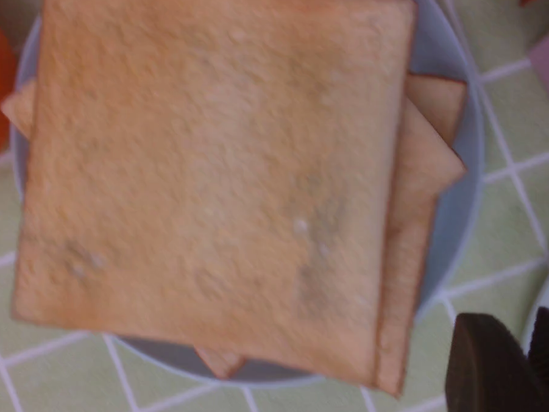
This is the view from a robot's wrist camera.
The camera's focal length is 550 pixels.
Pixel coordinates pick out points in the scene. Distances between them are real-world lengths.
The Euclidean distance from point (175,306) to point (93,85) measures 3.1 inches.
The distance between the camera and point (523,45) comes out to 10.0 inches.
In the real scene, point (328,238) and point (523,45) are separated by 5.7 inches, point to point.
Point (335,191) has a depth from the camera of 7.4 inches.
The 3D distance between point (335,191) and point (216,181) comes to 1.6 inches.
